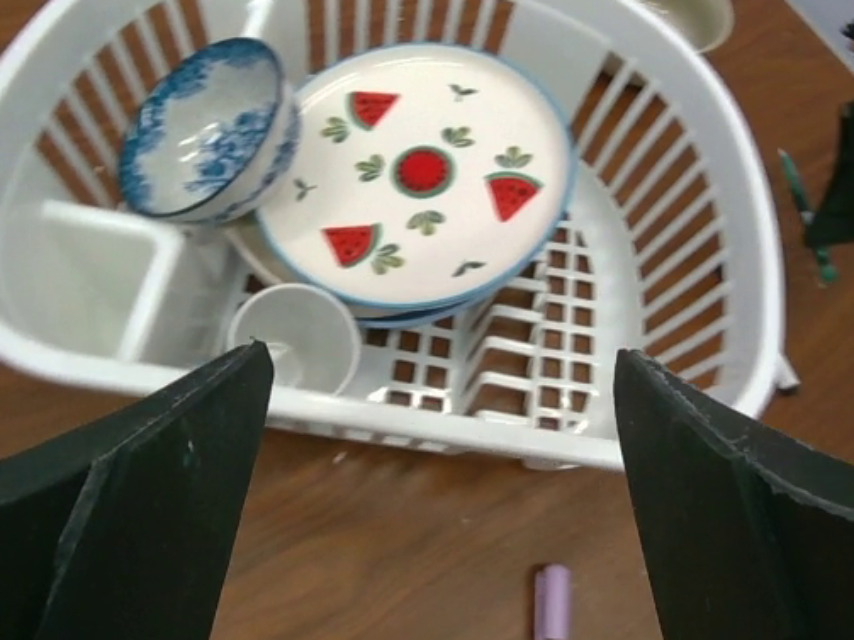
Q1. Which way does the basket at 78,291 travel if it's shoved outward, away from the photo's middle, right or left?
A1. Left.

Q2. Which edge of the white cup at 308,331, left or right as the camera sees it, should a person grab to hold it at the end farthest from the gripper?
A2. Left.

